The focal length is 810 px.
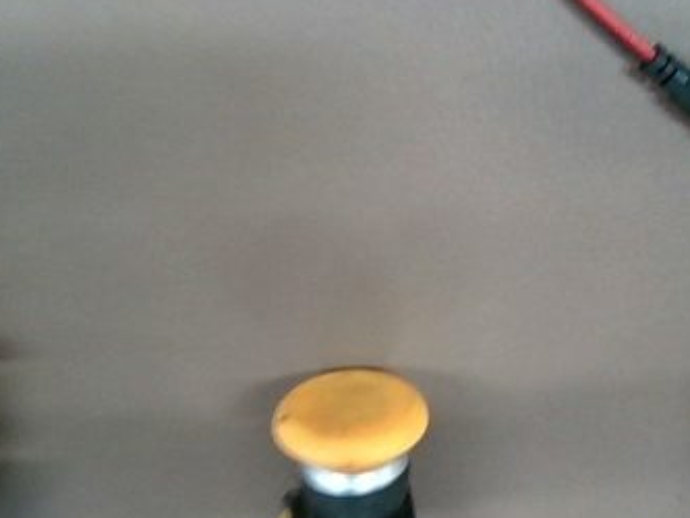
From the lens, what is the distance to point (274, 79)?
0.194 meters

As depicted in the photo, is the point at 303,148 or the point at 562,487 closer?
the point at 303,148

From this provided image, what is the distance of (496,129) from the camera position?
19.7cm

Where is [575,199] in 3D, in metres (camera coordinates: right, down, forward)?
(0.058, -0.015, 0.203)

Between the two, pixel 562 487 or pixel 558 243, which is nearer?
pixel 558 243

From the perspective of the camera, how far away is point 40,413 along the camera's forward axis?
0.733 feet

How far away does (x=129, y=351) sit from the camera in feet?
0.712

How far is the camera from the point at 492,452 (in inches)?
8.97

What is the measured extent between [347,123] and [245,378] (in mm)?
74

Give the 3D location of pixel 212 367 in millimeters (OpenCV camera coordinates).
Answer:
(-36, 30, 219)

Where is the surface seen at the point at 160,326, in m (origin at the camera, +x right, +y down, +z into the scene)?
(-0.048, 0.018, 0.214)

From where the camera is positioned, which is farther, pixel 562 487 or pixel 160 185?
pixel 562 487

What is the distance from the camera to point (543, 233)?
0.675 feet

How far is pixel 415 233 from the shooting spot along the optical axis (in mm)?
206

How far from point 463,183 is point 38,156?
0.103m

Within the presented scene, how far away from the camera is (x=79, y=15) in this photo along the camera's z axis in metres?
0.189

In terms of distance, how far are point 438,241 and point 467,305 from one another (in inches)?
0.78

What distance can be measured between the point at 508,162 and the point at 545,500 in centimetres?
10.4

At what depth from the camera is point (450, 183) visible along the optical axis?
0.661 feet

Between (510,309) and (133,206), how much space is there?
0.100 metres

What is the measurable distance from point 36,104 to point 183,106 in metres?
0.034
